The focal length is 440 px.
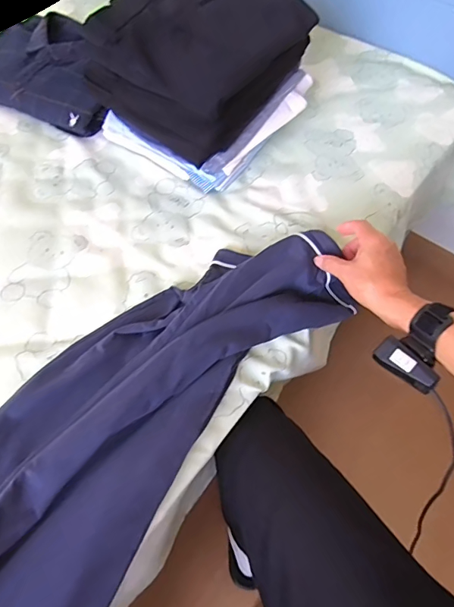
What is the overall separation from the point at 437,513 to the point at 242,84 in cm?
68.7

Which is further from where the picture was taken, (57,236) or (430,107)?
(430,107)

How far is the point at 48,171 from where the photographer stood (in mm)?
762

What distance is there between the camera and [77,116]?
78.4 centimetres

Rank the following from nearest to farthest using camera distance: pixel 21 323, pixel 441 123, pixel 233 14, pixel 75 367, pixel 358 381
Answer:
pixel 75 367, pixel 21 323, pixel 233 14, pixel 358 381, pixel 441 123

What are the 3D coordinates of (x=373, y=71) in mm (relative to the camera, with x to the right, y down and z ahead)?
(320, -506, 960)

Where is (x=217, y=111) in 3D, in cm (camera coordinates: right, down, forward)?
(-1.4, -26.8, 61.0)

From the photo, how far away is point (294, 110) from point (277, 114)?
0.149 feet

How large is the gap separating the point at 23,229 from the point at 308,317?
1.514 feet

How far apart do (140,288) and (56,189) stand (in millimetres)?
265

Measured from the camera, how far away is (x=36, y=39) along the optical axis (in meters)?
0.85

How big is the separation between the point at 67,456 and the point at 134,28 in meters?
0.55

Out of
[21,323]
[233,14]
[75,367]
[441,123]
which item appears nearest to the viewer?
[75,367]

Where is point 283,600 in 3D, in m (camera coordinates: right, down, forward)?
(0.062, 0.322, 0.477)

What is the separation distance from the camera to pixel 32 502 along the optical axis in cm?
42.8

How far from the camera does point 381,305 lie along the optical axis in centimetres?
51.9

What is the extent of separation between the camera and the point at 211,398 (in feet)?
1.71

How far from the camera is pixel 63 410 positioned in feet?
1.69

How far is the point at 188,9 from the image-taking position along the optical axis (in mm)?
649

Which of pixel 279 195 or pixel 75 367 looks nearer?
pixel 75 367

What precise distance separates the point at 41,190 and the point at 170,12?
0.34 m

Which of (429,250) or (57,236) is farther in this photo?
(429,250)

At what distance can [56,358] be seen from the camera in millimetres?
544
